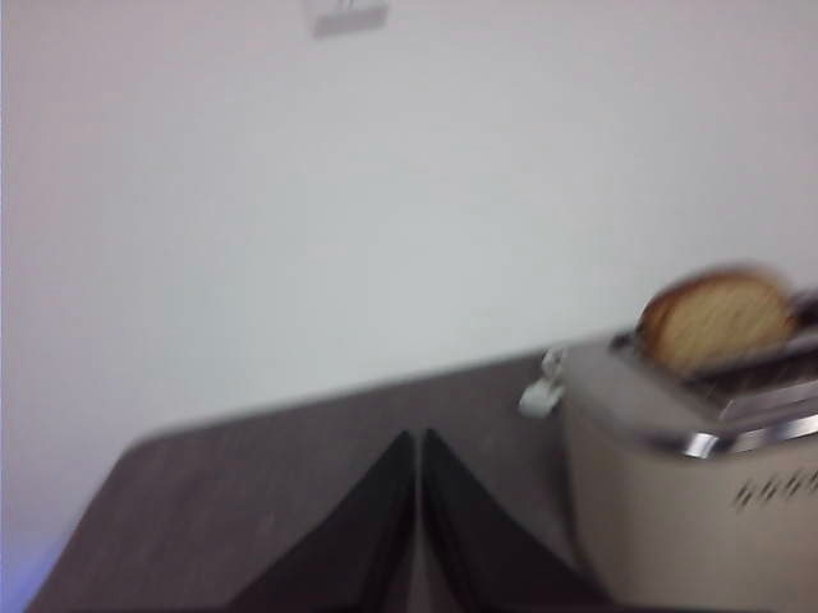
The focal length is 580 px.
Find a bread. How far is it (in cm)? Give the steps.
Pixel: (722, 313)
Opposite edges: (642, 339), (787, 293)
Apparent size = √((787 - 642)² + (339 - 293)²) = 152 px
True size ≈ 10.0 cm
Distance = focal length · true size / apparent size = 580 · 10.0 / 152 = 38.2 cm
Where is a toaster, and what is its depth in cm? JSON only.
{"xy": [694, 466], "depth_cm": 29.4}
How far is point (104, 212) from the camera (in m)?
0.69
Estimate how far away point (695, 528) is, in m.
0.31
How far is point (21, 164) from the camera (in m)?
0.66
